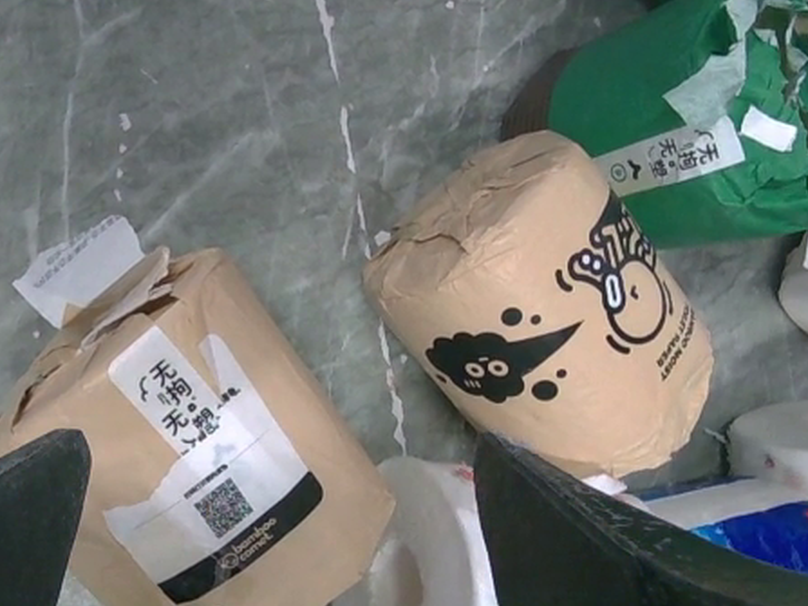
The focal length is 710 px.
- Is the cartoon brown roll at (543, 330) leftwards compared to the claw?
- Nope
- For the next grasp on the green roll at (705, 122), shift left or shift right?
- Right
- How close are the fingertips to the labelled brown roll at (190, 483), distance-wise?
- Around 7.8 centimeters
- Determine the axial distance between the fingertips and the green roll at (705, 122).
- Around 15.2 centimeters
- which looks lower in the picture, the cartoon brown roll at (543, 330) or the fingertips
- The fingertips
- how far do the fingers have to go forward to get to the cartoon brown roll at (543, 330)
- Around 10.0 centimeters
